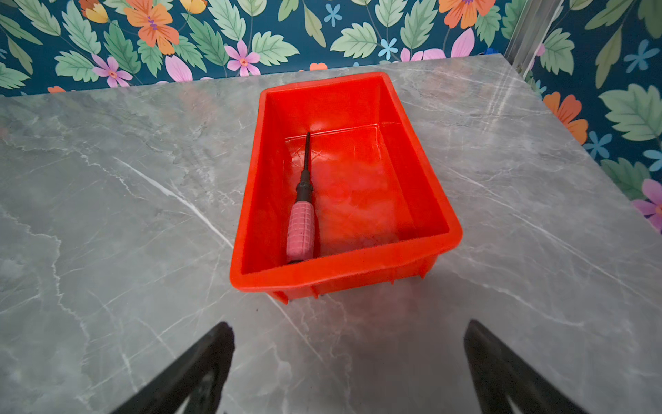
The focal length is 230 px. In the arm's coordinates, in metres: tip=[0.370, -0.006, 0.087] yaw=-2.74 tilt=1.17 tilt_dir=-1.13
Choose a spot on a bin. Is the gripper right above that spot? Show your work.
Bin: pixel (343, 276)
Spot straight below the gripper: (345, 365)
Offset right in the picture ≈ 0.003 m
Offset up in the picture ≈ 0.030 m
Picture right, in the arm's axes = (cos(yaw), sin(yaw)) = (cos(-2.74), sin(-2.74)) = (-0.920, -0.391)
Picture up, in the arm's axes = (-sin(yaw), cos(yaw)) = (0.391, -0.920)
Move = offset right × picture right + offset up × picture up = 0.003 × (-0.920, -0.391) + 0.030 × (0.391, -0.920) = (0.009, -0.029) m
New position = tip + move = (0.370, -0.006) + (0.009, -0.029) = (0.379, -0.035) m
Length of the move = √(0.009² + (-0.029)²) = 0.030 m
Lined up (within 0.02 m)? 0.030 ≥ 0.02, so no
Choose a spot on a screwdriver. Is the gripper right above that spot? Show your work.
Screwdriver: pixel (302, 200)
Spot straight below the gripper: (345, 365)
Offset right in the picture ≈ -0.033 m
Offset up in the picture ≈ 0.107 m
Picture right, in the arm's axes = (cos(yaw), sin(yaw)) = (cos(-2.74), sin(-2.74)) = (-0.920, -0.391)
Picture up, in the arm's axes = (-sin(yaw), cos(yaw)) = (0.391, -0.920)
Move = offset right × picture right + offset up × picture up = -0.033 × (-0.920, -0.391) + 0.107 × (0.391, -0.920) = (0.072, -0.086) m
New position = tip + move = (0.370, -0.006) + (0.072, -0.086) = (0.442, -0.092) m
Length of the move = √(0.072² + (-0.086)²) = 0.112 m
Lined up (within 0.02 m)? 0.112 ≥ 0.02, so no
